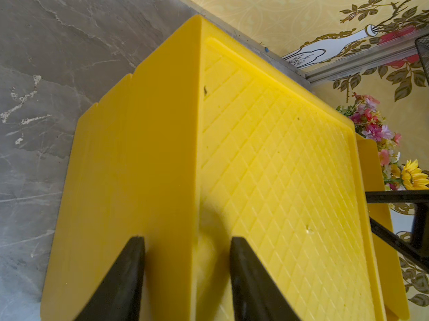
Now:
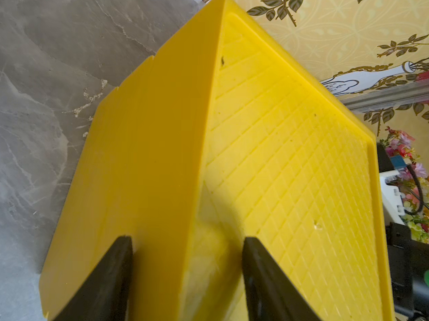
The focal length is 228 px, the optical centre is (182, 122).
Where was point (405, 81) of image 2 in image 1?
[369, 45]
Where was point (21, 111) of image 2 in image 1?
out of view
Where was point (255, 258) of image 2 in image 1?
on the gripper
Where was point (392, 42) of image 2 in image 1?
[353, 6]
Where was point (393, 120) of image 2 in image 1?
[360, 85]
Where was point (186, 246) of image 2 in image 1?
moved
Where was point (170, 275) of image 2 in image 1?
moved
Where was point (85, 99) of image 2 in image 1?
[14, 101]
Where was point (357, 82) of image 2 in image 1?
[323, 51]
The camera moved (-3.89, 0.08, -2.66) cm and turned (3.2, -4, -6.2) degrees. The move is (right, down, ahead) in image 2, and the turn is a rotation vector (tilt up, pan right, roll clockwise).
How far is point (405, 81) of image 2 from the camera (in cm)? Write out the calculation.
Match in image 1: (369, 45)
Lens distortion: small, but non-square pixels can throw off triangulation
Estimated depth ≈ 62.2 cm
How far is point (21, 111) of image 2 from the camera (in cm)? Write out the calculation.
Match in image 1: out of view, so can't triangulate
Estimated depth ≈ 23.8 cm
